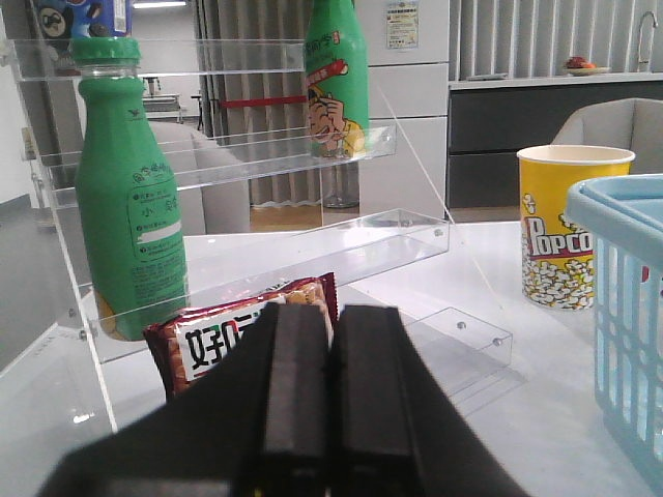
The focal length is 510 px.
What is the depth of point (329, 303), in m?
0.392
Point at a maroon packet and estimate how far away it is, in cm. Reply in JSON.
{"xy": [207, 337], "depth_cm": 33.6}
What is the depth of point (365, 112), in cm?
52.5
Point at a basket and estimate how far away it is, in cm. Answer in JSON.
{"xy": [632, 301], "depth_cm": 33.4}
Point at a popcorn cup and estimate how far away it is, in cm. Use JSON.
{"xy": [566, 238], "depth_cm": 56.7}
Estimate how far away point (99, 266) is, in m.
0.350
